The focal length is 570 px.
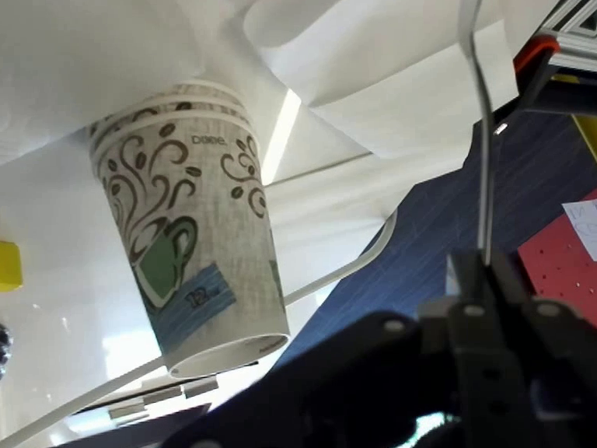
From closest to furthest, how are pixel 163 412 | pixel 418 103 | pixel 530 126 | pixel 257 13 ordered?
1. pixel 257 13
2. pixel 418 103
3. pixel 163 412
4. pixel 530 126

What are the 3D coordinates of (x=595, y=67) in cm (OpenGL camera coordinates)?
(28.5, 15.1, -51.8)

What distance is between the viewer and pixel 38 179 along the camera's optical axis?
1.134ft

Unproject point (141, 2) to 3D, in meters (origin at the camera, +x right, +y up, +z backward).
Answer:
(-0.061, 0.087, -0.235)

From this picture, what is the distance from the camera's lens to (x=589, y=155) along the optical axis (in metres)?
2.850

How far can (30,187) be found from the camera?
352mm

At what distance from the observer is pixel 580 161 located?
2.887m

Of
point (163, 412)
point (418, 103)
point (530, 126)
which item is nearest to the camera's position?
point (418, 103)

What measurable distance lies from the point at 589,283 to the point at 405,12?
385.5cm

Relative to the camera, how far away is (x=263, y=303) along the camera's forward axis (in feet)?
0.890

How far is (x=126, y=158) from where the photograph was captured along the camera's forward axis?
0.289 metres

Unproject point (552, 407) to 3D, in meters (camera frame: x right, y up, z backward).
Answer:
(0.048, -0.035, -0.102)

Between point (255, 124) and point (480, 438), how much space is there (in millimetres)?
292

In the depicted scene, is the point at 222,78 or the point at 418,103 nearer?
the point at 222,78

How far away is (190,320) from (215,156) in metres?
0.080

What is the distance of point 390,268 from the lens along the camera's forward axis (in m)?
3.645

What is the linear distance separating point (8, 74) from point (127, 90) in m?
0.045

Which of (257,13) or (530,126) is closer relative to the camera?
(257,13)

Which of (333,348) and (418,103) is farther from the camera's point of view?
(418,103)

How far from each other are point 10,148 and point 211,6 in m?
0.121

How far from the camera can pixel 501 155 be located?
8.342ft

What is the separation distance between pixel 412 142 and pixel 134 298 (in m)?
0.320

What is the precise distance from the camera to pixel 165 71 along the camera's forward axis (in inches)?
10.02
